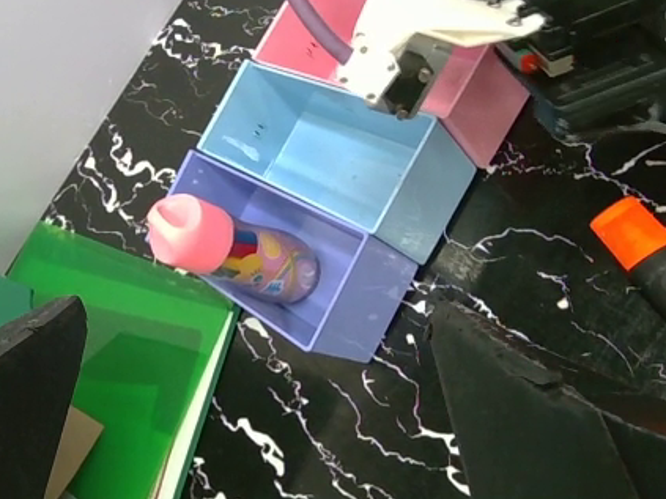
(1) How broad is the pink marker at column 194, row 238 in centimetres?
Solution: 3.6 centimetres, roughly.
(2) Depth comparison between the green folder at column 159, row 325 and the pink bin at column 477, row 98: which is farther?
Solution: The green folder, it's more distant.
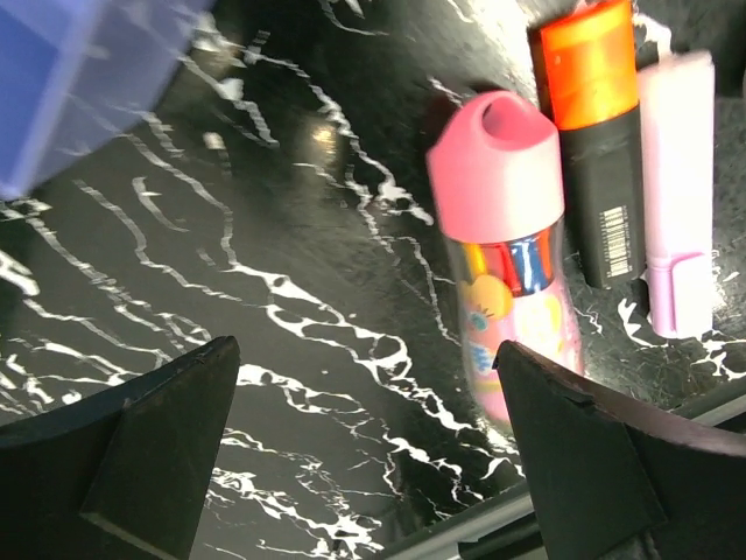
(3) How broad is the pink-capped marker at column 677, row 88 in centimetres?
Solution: 2.4 centimetres, roughly.
